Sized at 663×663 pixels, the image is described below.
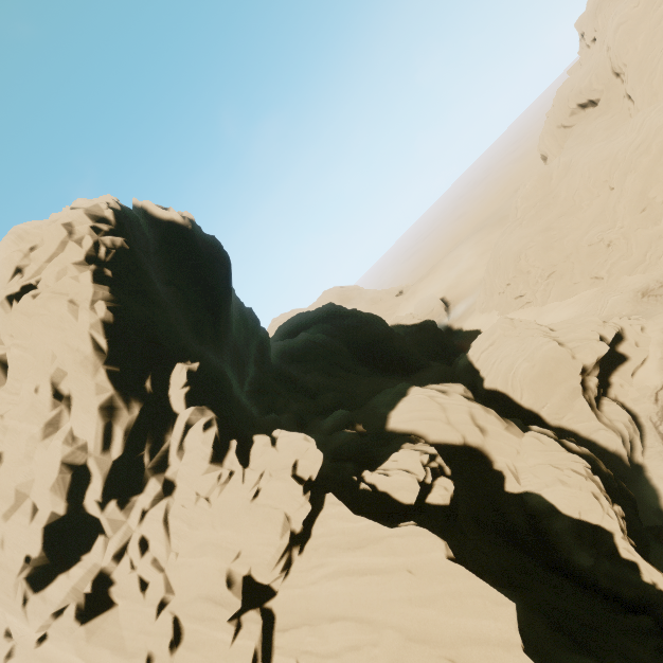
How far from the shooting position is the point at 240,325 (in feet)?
91.9

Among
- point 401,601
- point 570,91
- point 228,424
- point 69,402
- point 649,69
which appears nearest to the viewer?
point 401,601

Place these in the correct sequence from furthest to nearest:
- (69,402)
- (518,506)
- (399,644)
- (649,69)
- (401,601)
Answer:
(649,69)
(518,506)
(69,402)
(401,601)
(399,644)

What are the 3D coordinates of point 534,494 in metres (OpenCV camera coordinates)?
(11.37, 9.12, 19.15)

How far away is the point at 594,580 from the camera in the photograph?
1636 cm

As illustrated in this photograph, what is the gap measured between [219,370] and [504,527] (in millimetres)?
17931

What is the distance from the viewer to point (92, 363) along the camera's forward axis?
13897 mm

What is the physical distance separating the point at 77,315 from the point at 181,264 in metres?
8.75

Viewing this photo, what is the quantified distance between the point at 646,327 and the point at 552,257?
18.7m

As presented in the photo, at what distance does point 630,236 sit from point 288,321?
4688 cm

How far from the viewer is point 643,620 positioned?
14581mm

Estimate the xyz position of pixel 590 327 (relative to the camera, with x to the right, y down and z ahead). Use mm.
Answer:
(24462, -356, 32192)

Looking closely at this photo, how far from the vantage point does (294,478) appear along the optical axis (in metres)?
15.4

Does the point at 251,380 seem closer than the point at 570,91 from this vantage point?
Yes

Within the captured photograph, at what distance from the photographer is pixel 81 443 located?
13658 mm

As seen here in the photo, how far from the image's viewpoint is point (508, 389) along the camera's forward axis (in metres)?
31.5

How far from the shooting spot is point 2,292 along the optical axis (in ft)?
49.6

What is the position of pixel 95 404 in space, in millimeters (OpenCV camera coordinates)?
(-9647, 2966, 13823)

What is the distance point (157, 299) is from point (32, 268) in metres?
5.45

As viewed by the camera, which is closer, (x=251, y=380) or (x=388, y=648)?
(x=388, y=648)

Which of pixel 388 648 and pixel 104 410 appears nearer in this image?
pixel 388 648

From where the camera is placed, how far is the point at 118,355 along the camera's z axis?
14.6 m

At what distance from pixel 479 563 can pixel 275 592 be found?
8.51 metres
